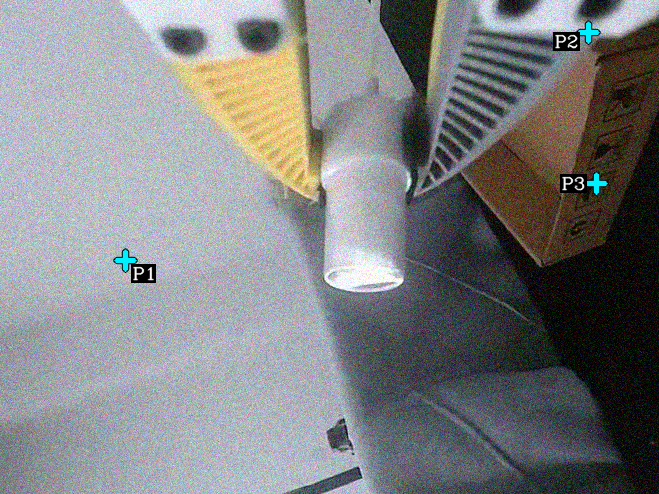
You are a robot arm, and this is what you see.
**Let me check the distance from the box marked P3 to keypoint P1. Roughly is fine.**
1153 millimeters.

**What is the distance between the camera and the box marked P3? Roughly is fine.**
286 millimeters.

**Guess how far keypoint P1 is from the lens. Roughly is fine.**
1196 millimeters.

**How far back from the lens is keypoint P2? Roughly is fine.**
71 millimeters.

